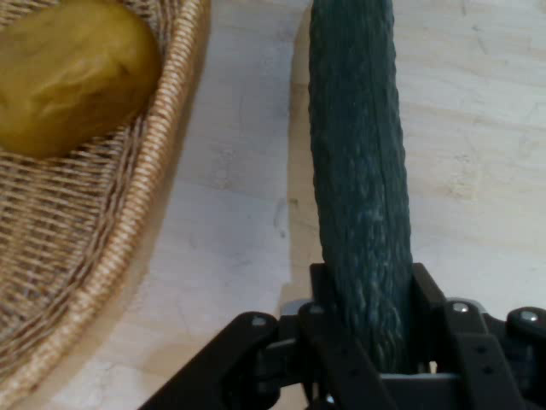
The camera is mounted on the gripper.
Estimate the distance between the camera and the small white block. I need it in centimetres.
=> This photo doesn't show any small white block.
Point to the cucumber.
=> column 363, row 196
If you stretched a string from the spot at column 431, row 208 straight to the potato at column 72, row 72, how long would it be? I need it in centimetres.
=> 18.3cm
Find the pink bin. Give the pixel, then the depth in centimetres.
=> I don't see the pink bin anywhere in the frame.
